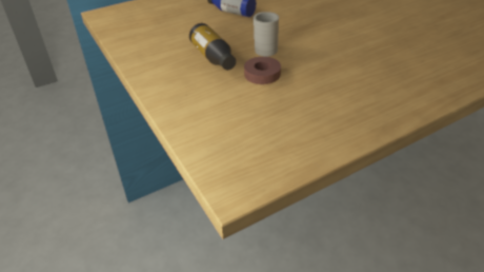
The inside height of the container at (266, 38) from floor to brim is 2.7 inches.
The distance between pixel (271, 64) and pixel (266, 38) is 2.7 inches.
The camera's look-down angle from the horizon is 41 degrees.
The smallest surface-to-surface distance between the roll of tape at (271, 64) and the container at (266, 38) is 1.3 inches.
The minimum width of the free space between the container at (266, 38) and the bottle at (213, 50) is 2.2 inches.
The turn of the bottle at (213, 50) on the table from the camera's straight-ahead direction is 26 degrees.
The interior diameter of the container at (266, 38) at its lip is 1.7 inches.
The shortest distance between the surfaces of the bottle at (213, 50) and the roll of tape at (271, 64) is 0.6 inches.
